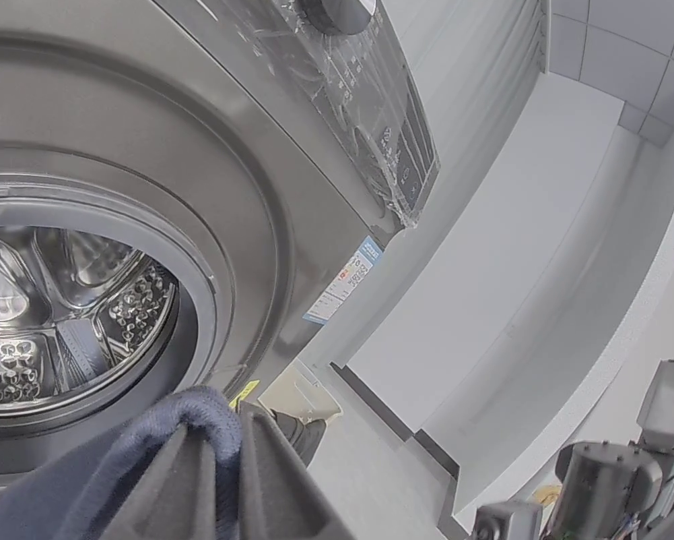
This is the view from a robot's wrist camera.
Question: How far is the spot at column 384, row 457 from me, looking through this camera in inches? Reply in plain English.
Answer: 76.8 inches from the camera.

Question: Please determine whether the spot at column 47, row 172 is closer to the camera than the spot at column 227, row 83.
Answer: Yes

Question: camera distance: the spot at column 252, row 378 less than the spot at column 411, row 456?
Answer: Yes

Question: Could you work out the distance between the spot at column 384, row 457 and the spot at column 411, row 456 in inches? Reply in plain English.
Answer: approx 16.1 inches

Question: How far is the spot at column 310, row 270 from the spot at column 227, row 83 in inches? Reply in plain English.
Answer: The distance is about 7.9 inches.

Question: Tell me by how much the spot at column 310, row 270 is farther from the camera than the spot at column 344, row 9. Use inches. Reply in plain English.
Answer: The spot at column 310, row 270 is farther by 6.6 inches.

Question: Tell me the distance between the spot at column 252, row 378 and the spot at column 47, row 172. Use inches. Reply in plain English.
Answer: About 12.4 inches apart.

